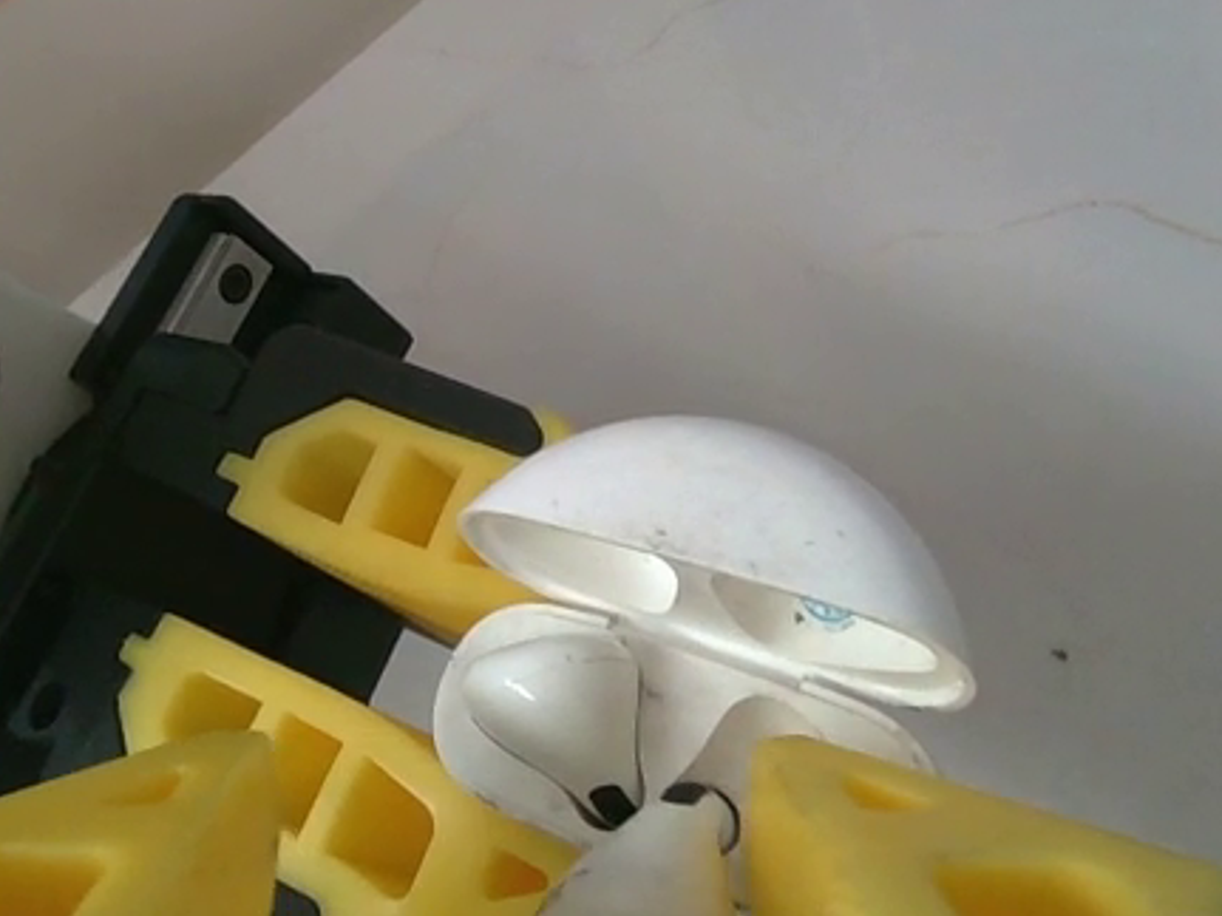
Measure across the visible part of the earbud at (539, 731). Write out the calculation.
True size ≈ 1.4 cm
Endpoints: (484, 733), (637, 729)
Apparent size = √((637 - 484)² + (733 - 729)²) = 153 px
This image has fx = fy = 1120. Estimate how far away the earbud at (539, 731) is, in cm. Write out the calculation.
Depth = focal length × true size / apparent size = 1120 × 1.4 / 153 = 10.2 cm
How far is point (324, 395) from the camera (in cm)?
14.5
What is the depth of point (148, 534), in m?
0.156
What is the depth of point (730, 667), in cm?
10.6
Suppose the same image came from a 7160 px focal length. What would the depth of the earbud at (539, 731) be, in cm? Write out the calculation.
Depth = focal length × true size / apparent size = 7160 × 1.4 / 153 = 65.5 cm
